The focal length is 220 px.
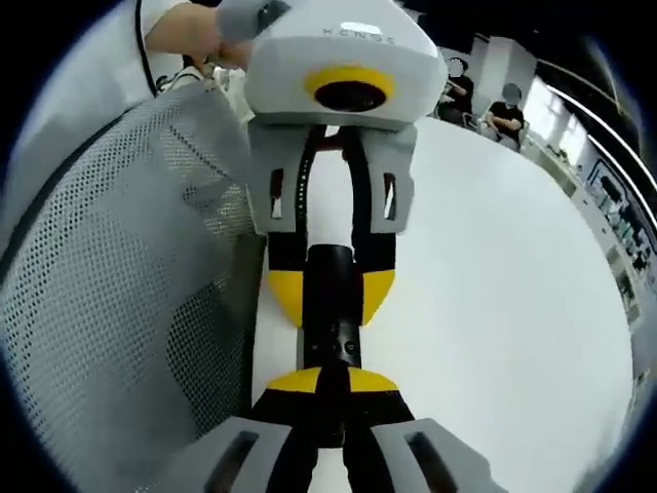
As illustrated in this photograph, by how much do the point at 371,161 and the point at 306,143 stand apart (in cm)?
3.8

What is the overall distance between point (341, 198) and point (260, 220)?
0.15m

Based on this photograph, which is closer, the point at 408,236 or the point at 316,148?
the point at 316,148

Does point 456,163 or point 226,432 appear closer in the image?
point 226,432

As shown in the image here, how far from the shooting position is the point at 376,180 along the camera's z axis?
0.382 feet

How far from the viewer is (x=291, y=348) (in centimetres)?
15.3

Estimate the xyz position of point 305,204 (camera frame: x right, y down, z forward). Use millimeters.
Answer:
(-15, -35, 130)

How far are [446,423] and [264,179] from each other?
0.22 meters

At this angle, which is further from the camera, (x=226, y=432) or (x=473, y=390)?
(x=473, y=390)

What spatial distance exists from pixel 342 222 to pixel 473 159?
414mm

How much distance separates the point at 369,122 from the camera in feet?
0.31

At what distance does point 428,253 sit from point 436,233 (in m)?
0.04

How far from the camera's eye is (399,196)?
0.12 metres

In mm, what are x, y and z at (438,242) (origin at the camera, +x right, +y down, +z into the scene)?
(122, -21, 221)

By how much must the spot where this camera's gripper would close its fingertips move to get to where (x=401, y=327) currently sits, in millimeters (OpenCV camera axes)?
(48, -1, 39)

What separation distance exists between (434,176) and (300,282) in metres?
0.30

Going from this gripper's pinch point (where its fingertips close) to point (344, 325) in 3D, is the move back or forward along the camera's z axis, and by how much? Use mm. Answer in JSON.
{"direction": "forward", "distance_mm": 29}

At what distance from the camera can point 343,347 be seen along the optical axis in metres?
0.15

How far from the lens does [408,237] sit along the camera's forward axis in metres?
0.22

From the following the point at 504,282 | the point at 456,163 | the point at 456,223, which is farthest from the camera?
the point at 456,163

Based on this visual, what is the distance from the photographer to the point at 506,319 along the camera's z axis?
0.17 meters

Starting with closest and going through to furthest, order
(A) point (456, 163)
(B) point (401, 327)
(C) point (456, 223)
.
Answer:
(B) point (401, 327) < (C) point (456, 223) < (A) point (456, 163)

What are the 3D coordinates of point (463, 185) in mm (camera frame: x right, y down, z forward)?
(229, -131, 304)

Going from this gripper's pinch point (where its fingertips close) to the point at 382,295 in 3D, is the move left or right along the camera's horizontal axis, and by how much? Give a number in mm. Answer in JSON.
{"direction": "right", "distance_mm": 25}

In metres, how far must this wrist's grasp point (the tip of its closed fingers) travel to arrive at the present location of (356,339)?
0.03

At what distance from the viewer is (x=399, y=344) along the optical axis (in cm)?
15.8

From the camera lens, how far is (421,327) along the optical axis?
0.546 feet
